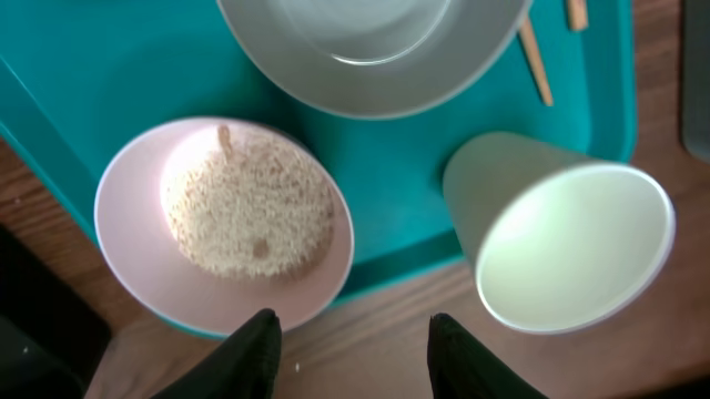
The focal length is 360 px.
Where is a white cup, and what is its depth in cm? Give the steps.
Pixel: (563, 215)
Opposite edges: (524, 330), (573, 153)
Apparent size = sqrt((573 - 524)^2 + (330 - 153)^2) = 184 px
True size: about 7.6 cm
Distance from the camera = focal length * true size / apparent size = 360 * 7.6 / 184 = 14.9 cm
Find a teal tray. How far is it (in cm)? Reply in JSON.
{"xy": [122, 65], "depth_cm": 17.8}
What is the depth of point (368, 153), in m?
0.203
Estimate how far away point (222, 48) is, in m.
0.176
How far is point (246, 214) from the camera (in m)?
0.197
